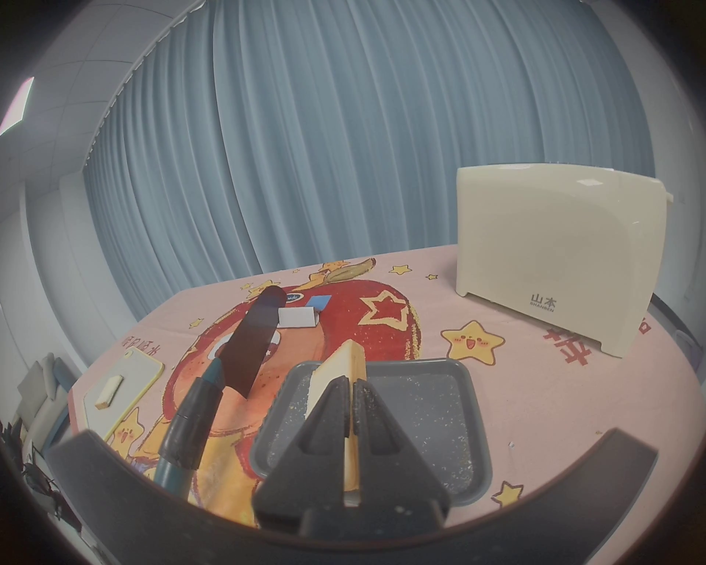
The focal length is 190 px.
> Depth of the spot at 301,123 from the viewer?
around 703 mm
> In this image, which is closer: the spot at 269,387 or the spot at 202,194?
the spot at 269,387
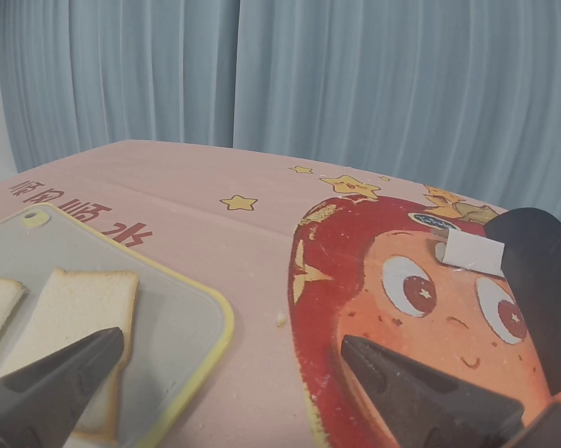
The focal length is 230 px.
> Depth of the spot at 325,138 from the viewer?
around 872 mm
> In this image, which is closer: the spot at 243,140 or the spot at 402,134?
the spot at 402,134
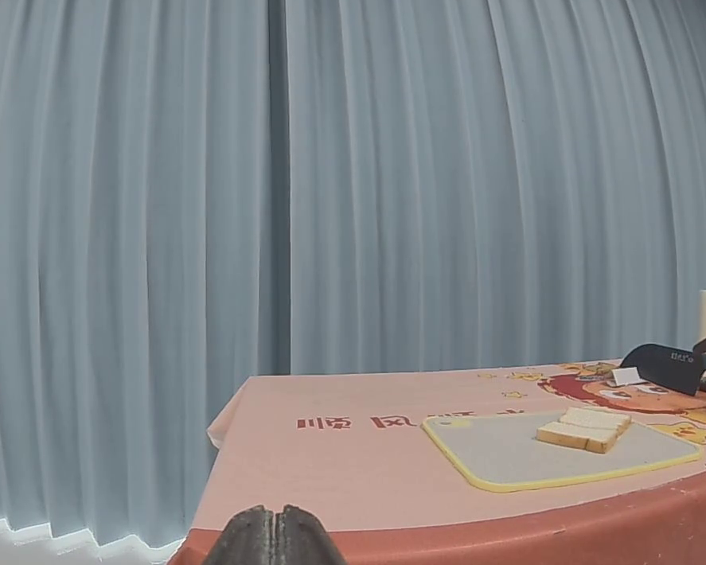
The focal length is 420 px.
> Depth of the spot at 124,81 from the viewer?
around 1227 mm
> In this image, which is closer: the spot at 611,236 or the spot at 134,105?
the spot at 134,105
